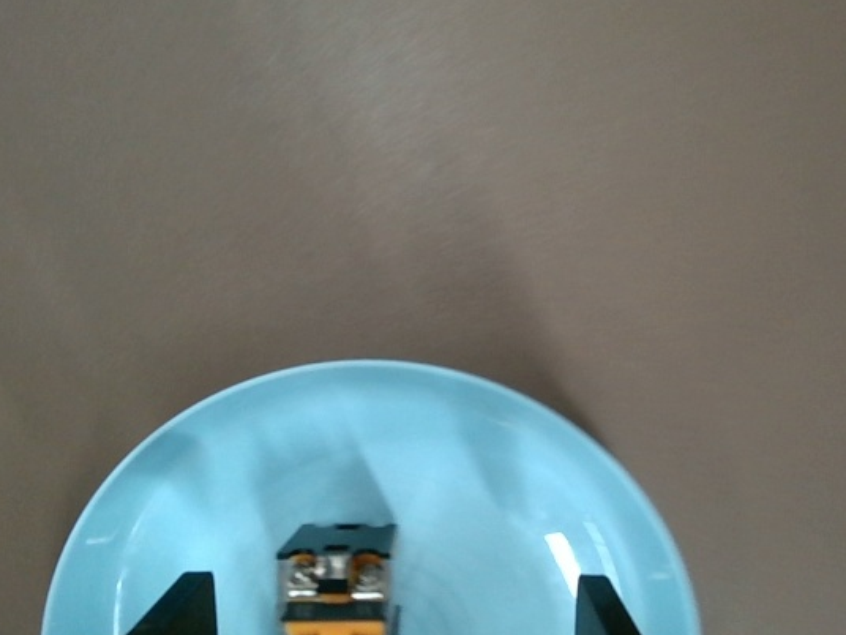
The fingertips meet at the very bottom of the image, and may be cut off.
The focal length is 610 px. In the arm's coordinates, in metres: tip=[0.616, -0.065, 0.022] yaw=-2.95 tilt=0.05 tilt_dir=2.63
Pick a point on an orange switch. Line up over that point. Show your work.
Orange switch: at (338, 629)
Where the gripper would land: (395, 607)
Offset right in the picture: about -0.014 m
Offset up in the picture: about 0.001 m
Picture right, in the arm's axes = (cos(yaw), sin(yaw)) = (cos(-2.95), sin(-2.95)) = (-0.982, -0.190)
Picture up, in the arm's axes = (-sin(yaw), cos(yaw)) = (0.190, -0.982)
Move = offset right * picture right + offset up * picture up = -0.014 * (-0.982, -0.190) + 0.001 * (0.190, -0.982) = (0.014, 0.002) m
Target = tip + move = (0.616, -0.065) + (0.014, 0.002) = (0.630, -0.063) m
Distance to move = sqrt(0.014^2 + 0.002^2) = 0.014 m
Lined up before the move (within 0.02 m)? 0.014 < 0.02, so yes
